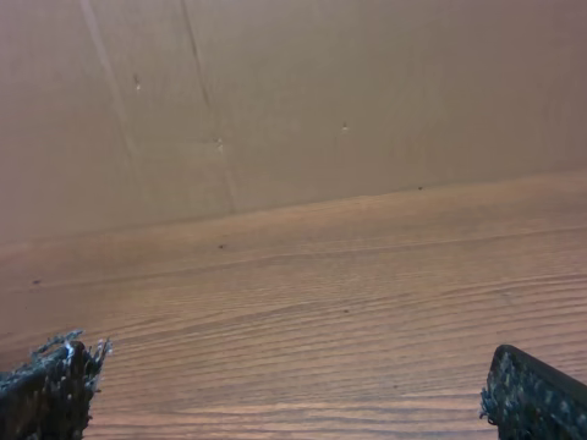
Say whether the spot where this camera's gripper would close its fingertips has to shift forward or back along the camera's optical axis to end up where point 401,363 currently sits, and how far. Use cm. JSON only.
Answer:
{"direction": "forward", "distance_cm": 22.1}

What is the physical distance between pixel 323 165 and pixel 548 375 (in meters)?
0.543

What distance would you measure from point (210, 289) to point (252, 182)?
8.63 inches

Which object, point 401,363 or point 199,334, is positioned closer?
point 401,363

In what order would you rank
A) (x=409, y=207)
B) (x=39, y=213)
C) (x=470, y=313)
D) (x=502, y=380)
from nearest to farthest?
(x=502, y=380) < (x=470, y=313) < (x=409, y=207) < (x=39, y=213)

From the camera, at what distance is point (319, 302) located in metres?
0.404

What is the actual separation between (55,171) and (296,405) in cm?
57.2

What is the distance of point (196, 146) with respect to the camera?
0.612 meters

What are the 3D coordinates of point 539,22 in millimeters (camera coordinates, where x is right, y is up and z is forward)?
(312, 250, 494)

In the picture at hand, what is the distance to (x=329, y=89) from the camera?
55.8 cm

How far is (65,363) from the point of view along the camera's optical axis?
0.268 feet

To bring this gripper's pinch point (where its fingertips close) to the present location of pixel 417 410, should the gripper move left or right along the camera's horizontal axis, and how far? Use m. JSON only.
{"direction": "right", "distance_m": 0.086}

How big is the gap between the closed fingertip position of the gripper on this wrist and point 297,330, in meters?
0.287

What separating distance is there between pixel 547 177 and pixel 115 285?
606 millimetres

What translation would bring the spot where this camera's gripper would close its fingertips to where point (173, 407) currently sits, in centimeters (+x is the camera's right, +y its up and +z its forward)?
(-9.8, -11.7, 22.6)

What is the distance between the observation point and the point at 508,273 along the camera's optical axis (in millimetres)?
387

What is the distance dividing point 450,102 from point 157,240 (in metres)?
0.476

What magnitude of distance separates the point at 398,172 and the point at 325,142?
0.390 feet

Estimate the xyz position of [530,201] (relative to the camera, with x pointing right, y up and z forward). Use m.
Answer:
(0.305, 0.025, 0.506)

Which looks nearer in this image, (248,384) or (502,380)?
(502,380)

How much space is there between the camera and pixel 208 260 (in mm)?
524

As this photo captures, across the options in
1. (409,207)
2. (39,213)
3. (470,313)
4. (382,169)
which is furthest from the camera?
(39,213)

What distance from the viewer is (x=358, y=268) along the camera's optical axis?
444 mm

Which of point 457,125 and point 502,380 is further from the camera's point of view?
point 457,125

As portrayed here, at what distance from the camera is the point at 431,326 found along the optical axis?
345 mm

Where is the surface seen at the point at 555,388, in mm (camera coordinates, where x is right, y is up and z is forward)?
(48, -31, 72)

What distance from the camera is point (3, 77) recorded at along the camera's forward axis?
0.593m
